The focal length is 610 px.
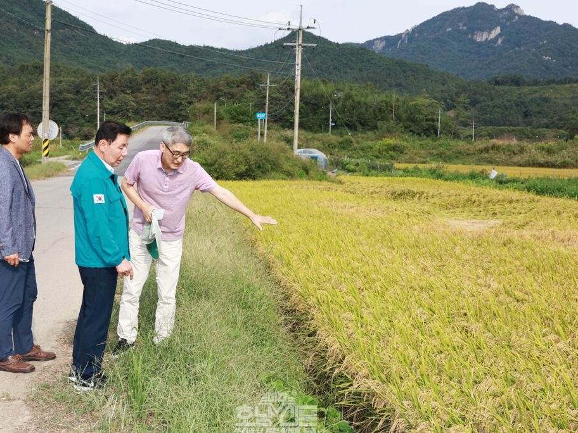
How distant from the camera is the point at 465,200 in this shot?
1423 centimetres

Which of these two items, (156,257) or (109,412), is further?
(156,257)

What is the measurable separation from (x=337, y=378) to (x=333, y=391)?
0.73 feet

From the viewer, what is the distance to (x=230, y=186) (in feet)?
62.4

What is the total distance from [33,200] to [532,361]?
144 inches

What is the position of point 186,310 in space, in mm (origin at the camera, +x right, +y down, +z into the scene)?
(-822, 751, 4886)

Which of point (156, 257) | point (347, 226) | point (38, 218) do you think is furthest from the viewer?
point (38, 218)

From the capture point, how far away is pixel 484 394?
3023 mm

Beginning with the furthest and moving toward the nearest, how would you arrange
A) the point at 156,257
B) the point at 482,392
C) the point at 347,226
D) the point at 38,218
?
the point at 38,218 > the point at 347,226 > the point at 156,257 > the point at 482,392

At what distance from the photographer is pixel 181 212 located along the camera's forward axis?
460cm

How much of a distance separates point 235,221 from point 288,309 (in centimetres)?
579

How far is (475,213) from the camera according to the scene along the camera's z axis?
41.0 ft

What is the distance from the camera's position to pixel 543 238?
8366 mm

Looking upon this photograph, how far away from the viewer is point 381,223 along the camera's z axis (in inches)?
370

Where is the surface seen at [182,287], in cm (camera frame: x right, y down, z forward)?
(-99, 66, 570)

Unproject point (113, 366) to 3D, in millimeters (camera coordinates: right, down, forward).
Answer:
(-1175, 1009, 4093)

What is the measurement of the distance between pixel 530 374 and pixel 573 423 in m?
0.48

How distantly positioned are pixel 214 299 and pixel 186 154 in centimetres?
148

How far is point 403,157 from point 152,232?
56.6m

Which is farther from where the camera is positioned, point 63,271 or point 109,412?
point 63,271

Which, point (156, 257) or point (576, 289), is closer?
point (156, 257)

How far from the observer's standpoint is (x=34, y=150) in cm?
4563

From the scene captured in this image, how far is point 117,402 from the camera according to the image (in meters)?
3.58
